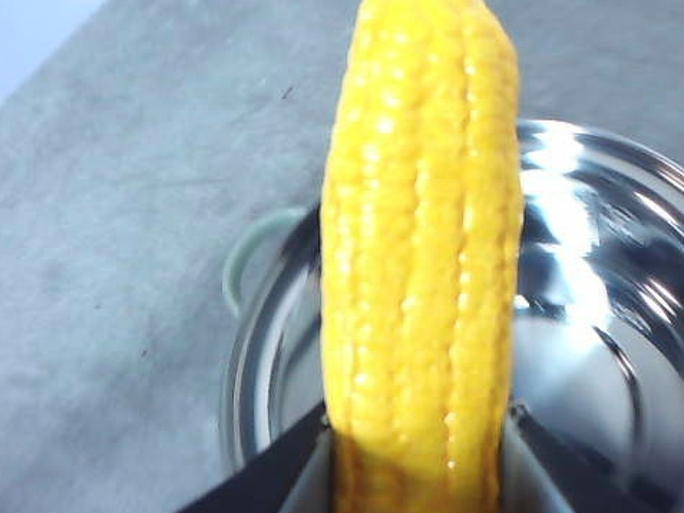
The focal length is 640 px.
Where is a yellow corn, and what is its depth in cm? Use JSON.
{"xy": [422, 199], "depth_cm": 11.6}
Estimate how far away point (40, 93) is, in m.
0.70
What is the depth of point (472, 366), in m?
0.12
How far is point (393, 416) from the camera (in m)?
0.12
